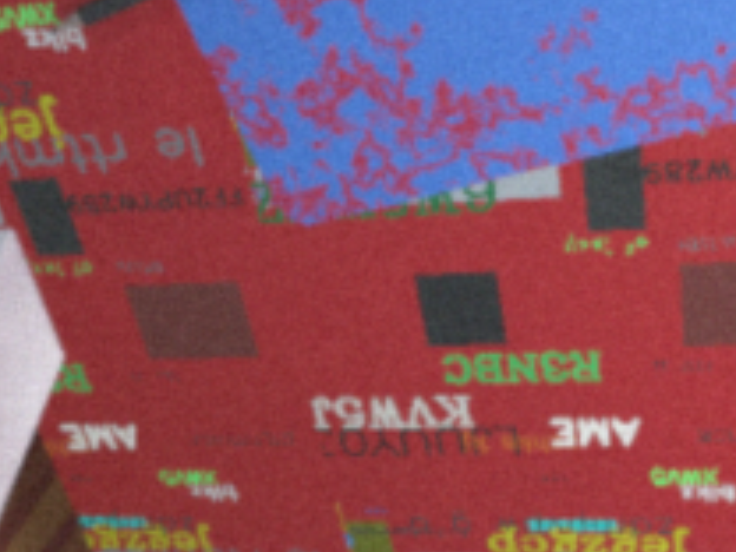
**Question:** From where the camera stands, is point 585,412 or point 599,72 closer?
(a) point 599,72
(b) point 585,412
**Answer:** a

**Question:** Please estimate how far point 157,387 lies from point 599,72.
(a) 80 centimetres
(b) 30 centimetres
(c) 131 centimetres
(d) 49 centimetres
**Answer:** b

**Question:** Could you estimate how far point 628,444 is from the camera?
(a) 49 centimetres
(b) 107 centimetres
**Answer:** a

**Question:** Quick one: depth of point 157,387?
(a) 54 centimetres
(b) 28 centimetres
**Answer:** a

**Question:** what's the real distance point 628,444 to point 585,412
(a) 3 centimetres
(b) 5 centimetres
**Answer:** a

